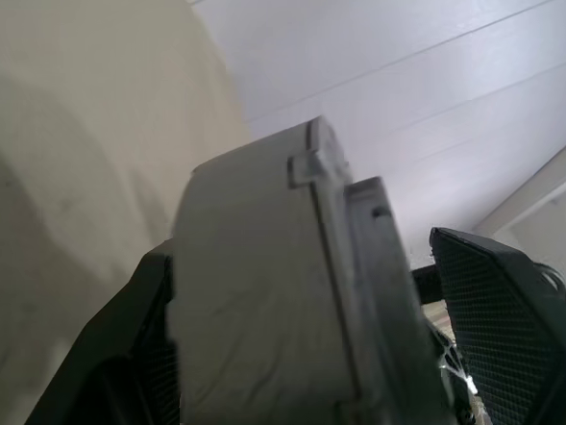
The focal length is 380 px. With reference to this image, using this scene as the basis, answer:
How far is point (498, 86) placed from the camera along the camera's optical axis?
2.597ft

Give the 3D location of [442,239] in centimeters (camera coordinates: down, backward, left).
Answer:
(0.7, -9.7, -4.1)

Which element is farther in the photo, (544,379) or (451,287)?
(451,287)

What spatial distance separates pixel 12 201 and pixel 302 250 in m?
0.103

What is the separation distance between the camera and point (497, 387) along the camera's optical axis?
2.90 inches

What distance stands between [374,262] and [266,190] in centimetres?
2.4

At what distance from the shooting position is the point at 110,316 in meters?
0.067

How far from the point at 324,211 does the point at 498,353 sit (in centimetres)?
4.5

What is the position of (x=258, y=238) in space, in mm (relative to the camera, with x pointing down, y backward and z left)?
(5, -67, 4)

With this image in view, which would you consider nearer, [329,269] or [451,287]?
[329,269]

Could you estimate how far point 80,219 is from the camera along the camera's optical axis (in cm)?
14.5

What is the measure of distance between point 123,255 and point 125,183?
1.74 inches

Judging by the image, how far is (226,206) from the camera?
72 mm

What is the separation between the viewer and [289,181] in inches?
2.77

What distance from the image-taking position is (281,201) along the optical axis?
0.069m

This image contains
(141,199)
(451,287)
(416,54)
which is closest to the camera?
(451,287)

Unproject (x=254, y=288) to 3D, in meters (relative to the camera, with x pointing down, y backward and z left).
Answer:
(0.013, -0.064, 0.005)

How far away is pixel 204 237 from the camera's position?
7.1 cm

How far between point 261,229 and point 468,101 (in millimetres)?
882

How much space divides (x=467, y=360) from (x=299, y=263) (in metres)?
0.052

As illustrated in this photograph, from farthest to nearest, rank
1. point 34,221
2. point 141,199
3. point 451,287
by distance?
point 141,199, point 34,221, point 451,287

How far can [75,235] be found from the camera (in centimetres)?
13.9

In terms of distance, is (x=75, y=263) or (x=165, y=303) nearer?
(x=165, y=303)
